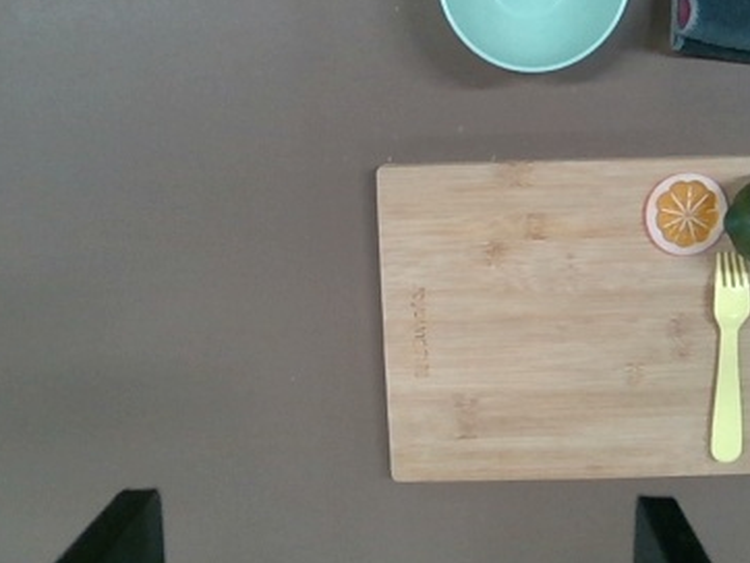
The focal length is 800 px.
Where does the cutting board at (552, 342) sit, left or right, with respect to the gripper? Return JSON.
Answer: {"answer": "right"}
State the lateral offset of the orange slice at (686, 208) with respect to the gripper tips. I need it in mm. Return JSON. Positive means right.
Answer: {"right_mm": 172}
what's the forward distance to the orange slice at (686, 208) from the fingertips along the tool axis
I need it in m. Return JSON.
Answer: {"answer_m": 0.392}
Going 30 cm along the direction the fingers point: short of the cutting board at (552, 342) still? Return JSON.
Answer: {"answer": true}
